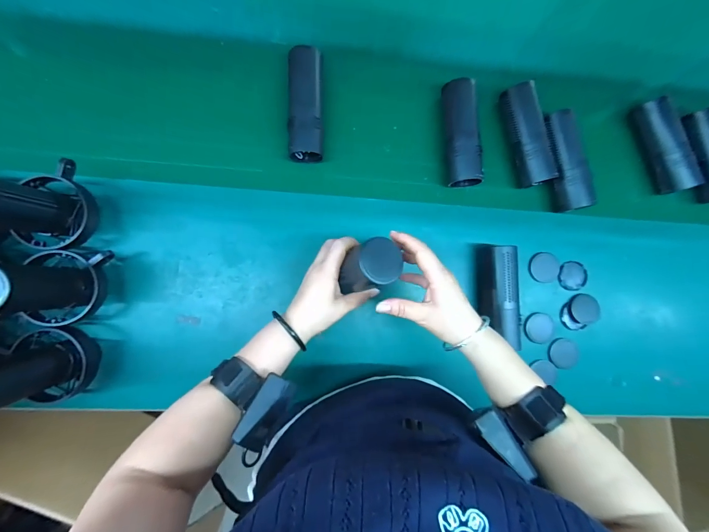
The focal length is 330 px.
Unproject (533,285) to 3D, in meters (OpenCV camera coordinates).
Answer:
(0.305, 0.033, 0.556)

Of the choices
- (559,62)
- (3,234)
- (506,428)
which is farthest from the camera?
(559,62)

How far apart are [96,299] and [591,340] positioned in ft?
2.527

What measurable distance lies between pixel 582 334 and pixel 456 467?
478mm

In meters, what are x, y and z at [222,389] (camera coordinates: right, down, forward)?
(-0.132, 0.124, 0.327)

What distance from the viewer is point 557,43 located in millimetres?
1450

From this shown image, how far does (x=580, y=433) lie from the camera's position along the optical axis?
1.000 ft

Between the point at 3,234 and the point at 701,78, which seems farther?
the point at 701,78

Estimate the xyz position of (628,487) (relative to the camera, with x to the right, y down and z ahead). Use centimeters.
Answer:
(24.0, 19.5, 28.6)

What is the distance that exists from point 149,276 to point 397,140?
456 millimetres

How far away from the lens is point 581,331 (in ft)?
1.839

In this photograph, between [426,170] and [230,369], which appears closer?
[230,369]

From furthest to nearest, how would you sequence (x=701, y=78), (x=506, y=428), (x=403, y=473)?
(x=701, y=78), (x=506, y=428), (x=403, y=473)

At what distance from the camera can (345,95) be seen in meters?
0.532

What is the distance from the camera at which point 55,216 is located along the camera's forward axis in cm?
42.7

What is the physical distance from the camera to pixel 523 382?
33.3cm

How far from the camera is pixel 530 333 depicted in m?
0.551

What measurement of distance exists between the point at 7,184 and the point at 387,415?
48.5 cm

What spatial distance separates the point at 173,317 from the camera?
50.2 centimetres

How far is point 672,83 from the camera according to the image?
1009 mm

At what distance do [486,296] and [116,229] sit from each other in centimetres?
59.1

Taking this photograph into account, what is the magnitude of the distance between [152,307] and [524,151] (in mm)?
644

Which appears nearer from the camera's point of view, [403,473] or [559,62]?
[403,473]
